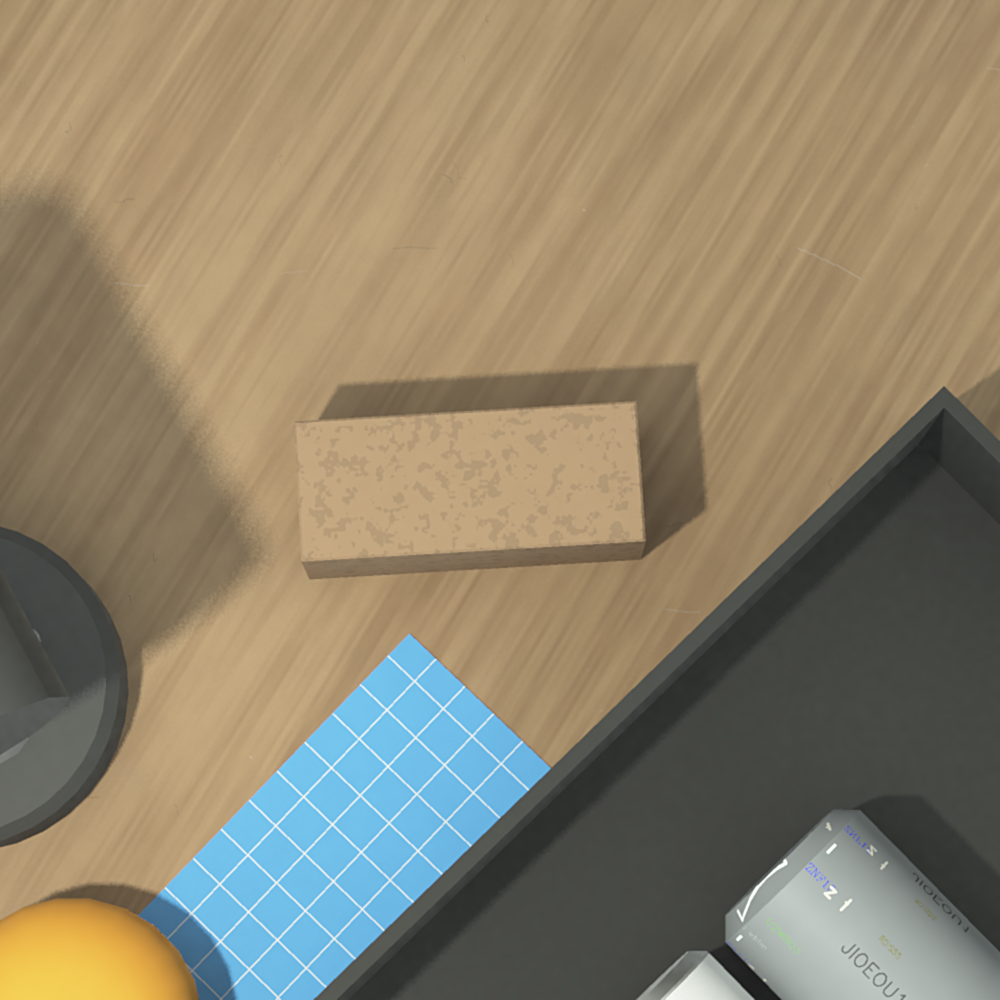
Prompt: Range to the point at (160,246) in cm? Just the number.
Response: 121.8

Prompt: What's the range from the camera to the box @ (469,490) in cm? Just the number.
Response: 115.5

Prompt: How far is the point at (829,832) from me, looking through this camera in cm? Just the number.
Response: 113.1

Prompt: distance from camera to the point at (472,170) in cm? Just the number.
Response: 122.1

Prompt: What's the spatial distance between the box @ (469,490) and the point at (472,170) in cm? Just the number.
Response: 12.8

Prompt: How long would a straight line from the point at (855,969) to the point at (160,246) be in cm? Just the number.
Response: 34.2

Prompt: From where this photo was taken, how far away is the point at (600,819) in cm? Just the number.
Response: 118.5

